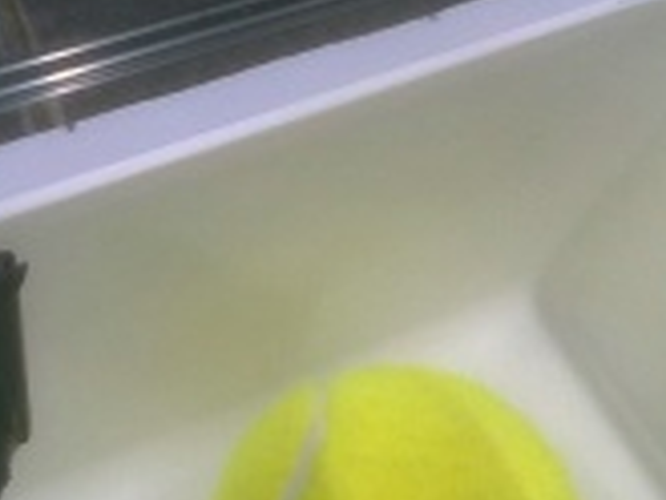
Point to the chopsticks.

No chopsticks in view

Depth estimate for the spot at (139,304), please. Measure in cm. Number only.

15.1

Can you measure the cream plastic bin at (232,187) to the spot at (510,372) in cm? Number only.

10.6

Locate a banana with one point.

Banana not visible

